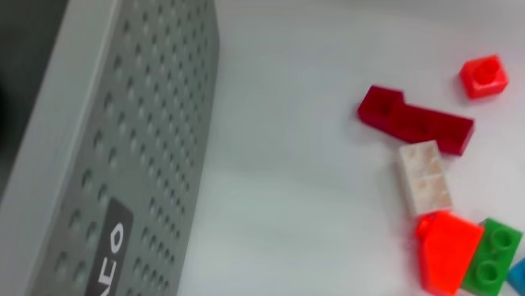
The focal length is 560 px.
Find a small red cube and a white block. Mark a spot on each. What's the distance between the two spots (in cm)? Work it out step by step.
Small red cube: pixel (484, 77), depth ≈ 25.9 cm
White block: pixel (420, 162), depth ≈ 24.8 cm
Difference across the image ≈ 5.2 cm
Depth difference = 25.9 − 24.8 = 1.1 cm
Total distance = √(difference across the image² + depth difference²) = √(5.2² + 1.1²) = 5.3 cm
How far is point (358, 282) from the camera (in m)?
0.245
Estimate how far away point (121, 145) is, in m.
0.148
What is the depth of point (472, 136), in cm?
26.0
